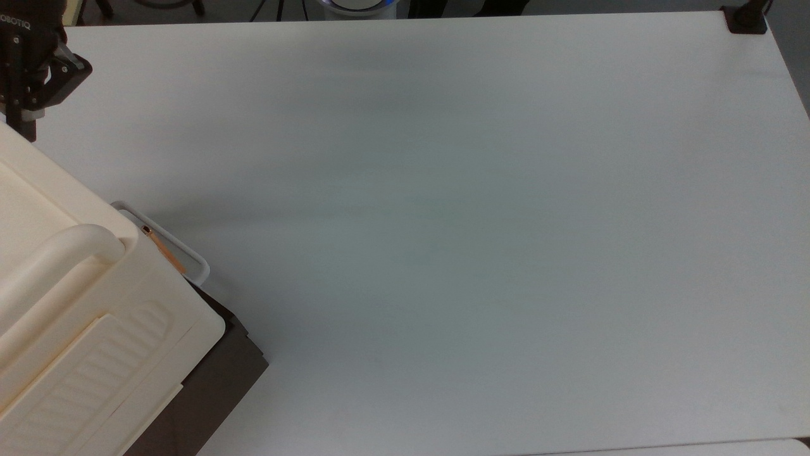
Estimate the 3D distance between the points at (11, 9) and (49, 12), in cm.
2.7
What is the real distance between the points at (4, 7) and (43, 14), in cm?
2.7
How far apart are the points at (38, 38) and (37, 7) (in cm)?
2.8
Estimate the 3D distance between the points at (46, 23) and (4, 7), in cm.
3.1
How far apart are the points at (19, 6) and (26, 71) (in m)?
0.06
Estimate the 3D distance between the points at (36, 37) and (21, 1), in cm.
3.3
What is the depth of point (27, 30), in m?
0.48
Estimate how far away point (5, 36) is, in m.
0.49
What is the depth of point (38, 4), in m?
0.47
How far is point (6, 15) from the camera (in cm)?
48.1
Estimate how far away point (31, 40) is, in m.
0.49
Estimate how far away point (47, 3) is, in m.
0.47
